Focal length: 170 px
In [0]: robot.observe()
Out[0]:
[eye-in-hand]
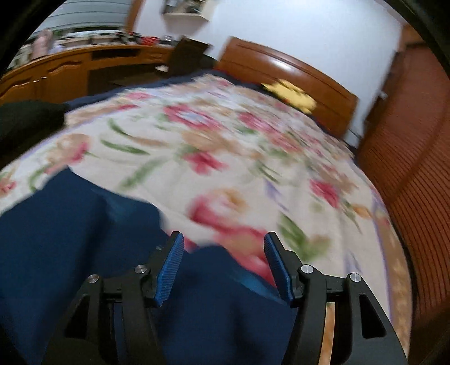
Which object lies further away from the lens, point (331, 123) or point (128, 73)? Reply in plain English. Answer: Comparing how far point (331, 123) and point (128, 73) are from the camera, the farther is point (331, 123).
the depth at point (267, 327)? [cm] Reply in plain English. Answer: The estimated depth of point (267, 327) from the camera is 16.6 cm.
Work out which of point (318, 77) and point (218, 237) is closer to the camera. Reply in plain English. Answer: Of the two, point (318, 77) and point (218, 237), the one nearest the camera is point (218, 237).
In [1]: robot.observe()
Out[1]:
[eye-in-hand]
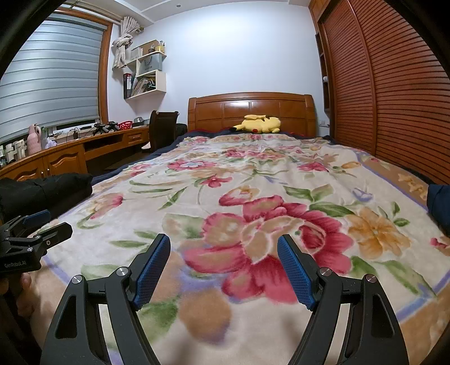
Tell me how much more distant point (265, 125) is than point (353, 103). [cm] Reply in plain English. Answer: Seen from the camera, point (265, 125) lies further off than point (353, 103) by about 68.3 cm.
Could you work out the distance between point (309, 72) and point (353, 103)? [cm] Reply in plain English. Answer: The real-world distance between point (309, 72) and point (353, 103) is approximately 93.3 cm.
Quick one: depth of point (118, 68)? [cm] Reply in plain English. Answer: The distance between the lens and point (118, 68) is 149.1 cm.
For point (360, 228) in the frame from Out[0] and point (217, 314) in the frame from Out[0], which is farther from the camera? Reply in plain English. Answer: Of point (360, 228) in the frame from Out[0] and point (217, 314) in the frame from Out[0], the more remote from the camera is point (360, 228) in the frame from Out[0].
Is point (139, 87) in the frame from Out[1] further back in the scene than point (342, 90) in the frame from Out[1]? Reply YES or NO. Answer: YES
